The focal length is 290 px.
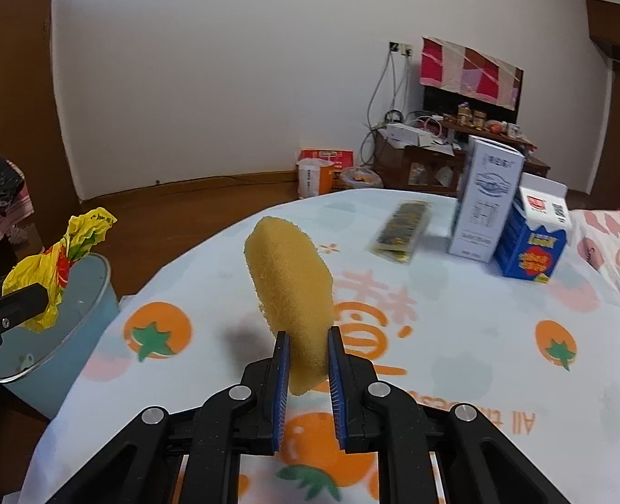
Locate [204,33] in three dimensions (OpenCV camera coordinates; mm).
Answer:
(-675, -1444, 1370)

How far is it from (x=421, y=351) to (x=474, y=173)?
0.597 feet

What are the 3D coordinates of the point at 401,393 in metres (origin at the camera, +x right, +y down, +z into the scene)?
(0.026, 0.040, 0.071)

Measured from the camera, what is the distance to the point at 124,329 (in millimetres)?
193

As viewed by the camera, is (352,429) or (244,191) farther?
(244,191)

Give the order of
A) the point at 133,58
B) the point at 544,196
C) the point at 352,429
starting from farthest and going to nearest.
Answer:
1. the point at 133,58
2. the point at 544,196
3. the point at 352,429

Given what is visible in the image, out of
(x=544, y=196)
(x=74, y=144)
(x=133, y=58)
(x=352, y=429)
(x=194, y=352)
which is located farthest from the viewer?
(x=74, y=144)

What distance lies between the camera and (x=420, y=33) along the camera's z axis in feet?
4.92

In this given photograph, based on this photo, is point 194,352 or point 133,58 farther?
point 133,58

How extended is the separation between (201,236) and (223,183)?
2.208 ft

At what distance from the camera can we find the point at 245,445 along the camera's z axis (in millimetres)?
58

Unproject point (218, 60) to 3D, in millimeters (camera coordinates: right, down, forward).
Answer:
(-592, -1273, 1507)

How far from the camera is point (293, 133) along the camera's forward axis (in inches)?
74.81

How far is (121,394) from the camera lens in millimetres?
147

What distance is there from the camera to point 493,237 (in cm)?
27.0

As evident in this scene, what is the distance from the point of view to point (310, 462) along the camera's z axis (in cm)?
13.1

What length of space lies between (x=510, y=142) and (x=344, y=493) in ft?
7.79

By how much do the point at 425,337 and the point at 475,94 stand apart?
221.2 centimetres

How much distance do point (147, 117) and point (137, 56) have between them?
0.49m

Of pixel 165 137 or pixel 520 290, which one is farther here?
pixel 165 137

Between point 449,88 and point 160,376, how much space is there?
219.7 cm

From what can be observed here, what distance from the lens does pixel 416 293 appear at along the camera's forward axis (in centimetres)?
24.9

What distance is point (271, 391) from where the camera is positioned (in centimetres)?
7.4
